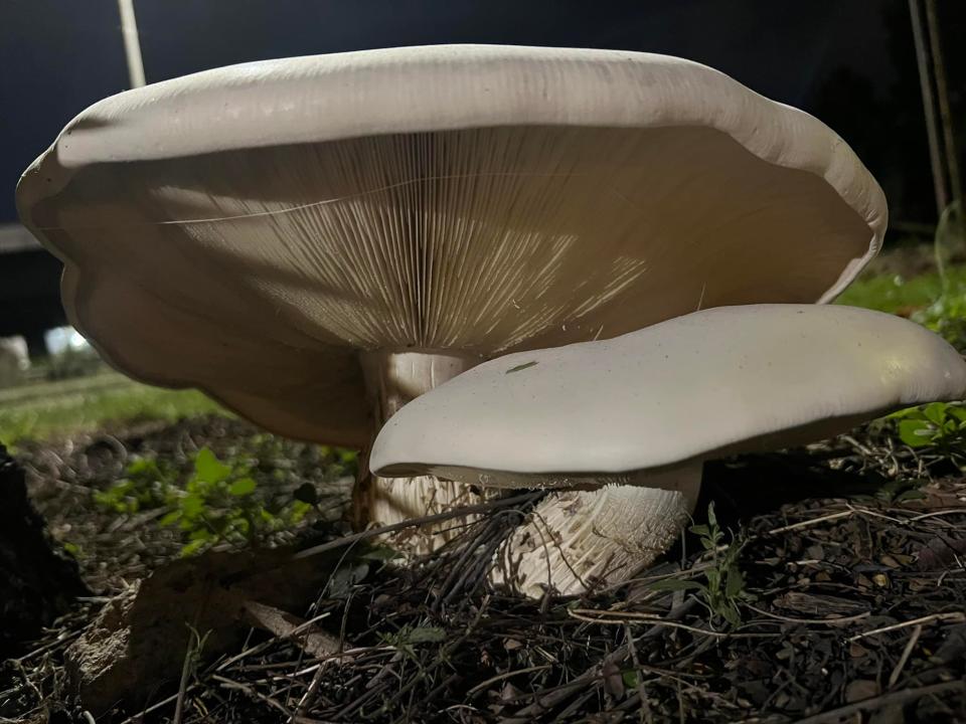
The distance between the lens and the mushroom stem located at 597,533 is 0.22 m.
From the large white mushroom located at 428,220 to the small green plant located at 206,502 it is 0.19 m.
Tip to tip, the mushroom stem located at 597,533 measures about 0.06 m.
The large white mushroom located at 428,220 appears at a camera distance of 0.21 m.
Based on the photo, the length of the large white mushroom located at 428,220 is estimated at 0.22 m.
